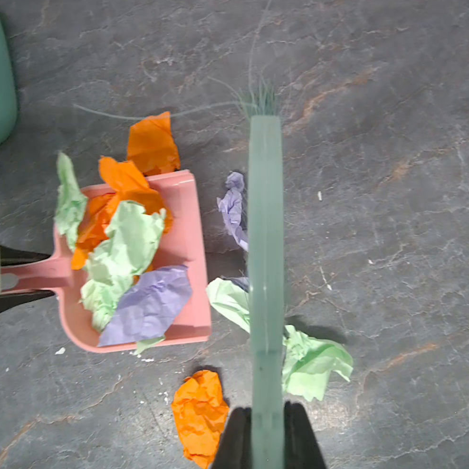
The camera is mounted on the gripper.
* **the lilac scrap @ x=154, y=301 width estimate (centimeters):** 4.5
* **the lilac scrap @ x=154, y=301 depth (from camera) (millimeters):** 272
